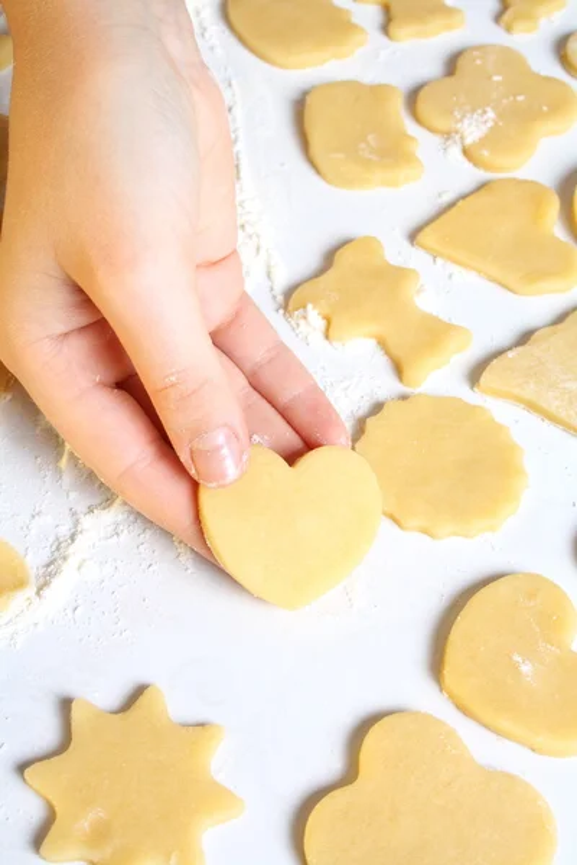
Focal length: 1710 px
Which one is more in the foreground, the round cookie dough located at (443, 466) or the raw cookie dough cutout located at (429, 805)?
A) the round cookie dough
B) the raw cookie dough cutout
B
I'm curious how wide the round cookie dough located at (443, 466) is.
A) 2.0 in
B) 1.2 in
A
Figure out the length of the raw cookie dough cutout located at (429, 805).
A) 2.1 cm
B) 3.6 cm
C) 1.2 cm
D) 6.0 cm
D
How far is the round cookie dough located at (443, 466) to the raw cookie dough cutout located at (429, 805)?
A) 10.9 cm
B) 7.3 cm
A
